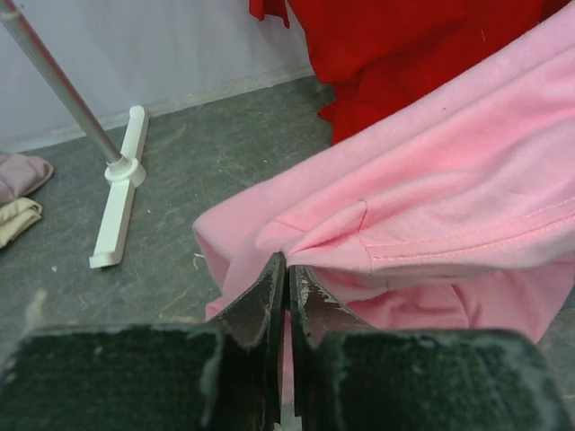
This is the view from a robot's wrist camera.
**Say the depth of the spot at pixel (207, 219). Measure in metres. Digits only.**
0.223

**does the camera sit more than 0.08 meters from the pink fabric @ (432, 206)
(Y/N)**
Y

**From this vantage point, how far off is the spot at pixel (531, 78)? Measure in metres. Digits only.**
0.171

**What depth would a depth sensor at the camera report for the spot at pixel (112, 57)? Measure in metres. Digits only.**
0.609

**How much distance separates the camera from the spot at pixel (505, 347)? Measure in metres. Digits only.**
0.033

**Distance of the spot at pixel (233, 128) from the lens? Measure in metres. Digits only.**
0.623

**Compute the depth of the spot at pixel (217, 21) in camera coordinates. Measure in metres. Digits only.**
0.598

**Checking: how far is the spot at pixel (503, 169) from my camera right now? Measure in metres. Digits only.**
0.152

